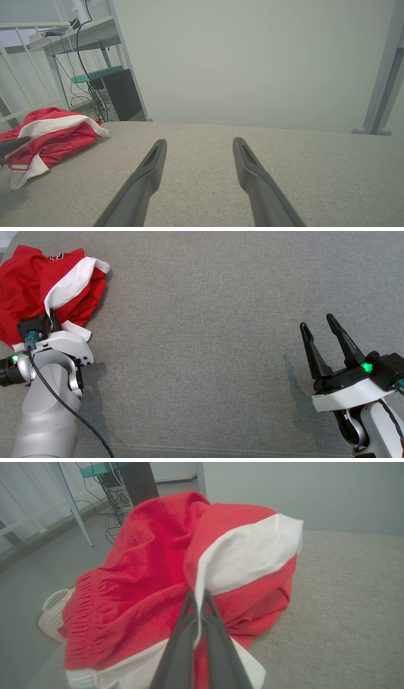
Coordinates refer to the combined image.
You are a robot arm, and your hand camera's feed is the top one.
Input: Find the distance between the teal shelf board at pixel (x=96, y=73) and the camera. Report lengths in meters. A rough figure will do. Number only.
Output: 1.34
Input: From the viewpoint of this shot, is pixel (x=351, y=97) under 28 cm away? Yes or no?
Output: no
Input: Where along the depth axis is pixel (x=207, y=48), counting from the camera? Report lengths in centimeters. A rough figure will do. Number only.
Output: 66
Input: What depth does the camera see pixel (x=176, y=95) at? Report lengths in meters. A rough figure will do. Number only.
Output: 0.81
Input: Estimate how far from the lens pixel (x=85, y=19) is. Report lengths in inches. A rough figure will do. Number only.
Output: 39
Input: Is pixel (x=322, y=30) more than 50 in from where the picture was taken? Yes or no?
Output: no
